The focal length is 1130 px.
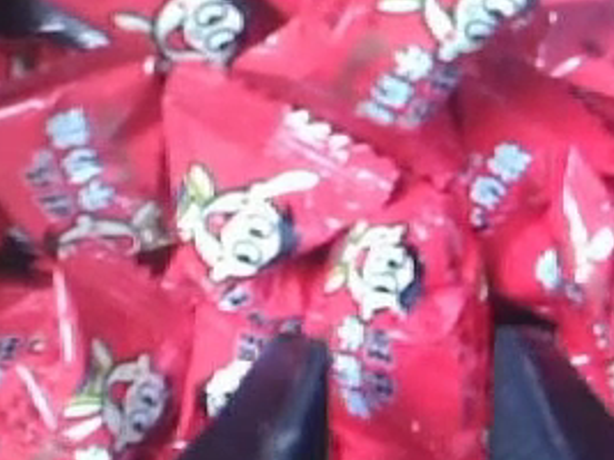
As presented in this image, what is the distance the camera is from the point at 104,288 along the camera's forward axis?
15.4 centimetres

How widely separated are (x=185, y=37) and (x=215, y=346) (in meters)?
0.042

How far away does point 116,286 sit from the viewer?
0.154m

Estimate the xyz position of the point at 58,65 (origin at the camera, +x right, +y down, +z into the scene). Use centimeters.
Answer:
(-3.0, -2.0, 14.1)

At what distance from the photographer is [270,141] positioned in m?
0.142

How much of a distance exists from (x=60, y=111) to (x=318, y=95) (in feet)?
0.108

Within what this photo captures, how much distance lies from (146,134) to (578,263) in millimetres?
56

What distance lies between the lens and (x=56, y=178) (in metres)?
0.145

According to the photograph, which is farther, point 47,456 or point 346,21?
point 47,456

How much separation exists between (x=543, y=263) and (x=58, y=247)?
6.2 centimetres

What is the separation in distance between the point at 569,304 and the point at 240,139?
45 millimetres

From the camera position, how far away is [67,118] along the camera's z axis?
142 millimetres

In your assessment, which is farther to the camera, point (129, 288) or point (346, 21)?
point (129, 288)

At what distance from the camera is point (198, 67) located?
0.141 m

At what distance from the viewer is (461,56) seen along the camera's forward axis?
121 millimetres

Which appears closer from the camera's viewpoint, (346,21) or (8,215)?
(346,21)

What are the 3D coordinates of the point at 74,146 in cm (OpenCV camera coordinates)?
(-2.9, -1.1, 14.4)

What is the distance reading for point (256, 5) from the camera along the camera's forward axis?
139 millimetres

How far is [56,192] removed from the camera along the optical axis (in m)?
0.147

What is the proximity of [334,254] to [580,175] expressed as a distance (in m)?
0.034

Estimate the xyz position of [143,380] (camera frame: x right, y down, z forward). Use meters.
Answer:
(-0.021, 0.020, 0.156)
